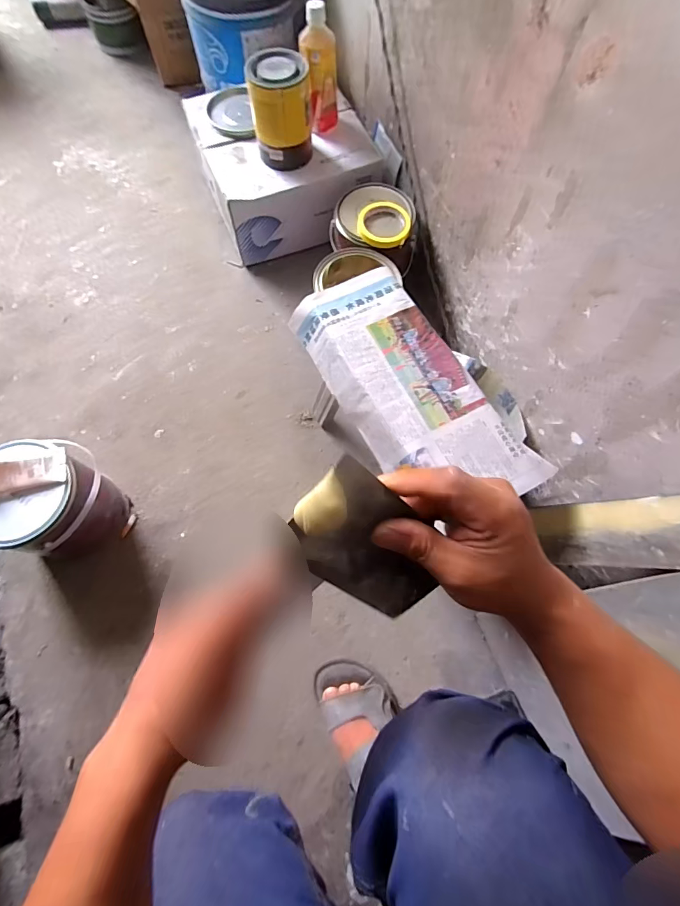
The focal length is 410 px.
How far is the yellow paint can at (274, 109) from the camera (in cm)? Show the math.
Edges: (276, 47), (285, 171)
True span ≈ 23.3 cm
Span in the image = √((285 - 276)² + (171 - 47)²) = 124 px
Distance = focal length · true span / span in the image = 410 · 23.3 / 124 = 77.0 cm
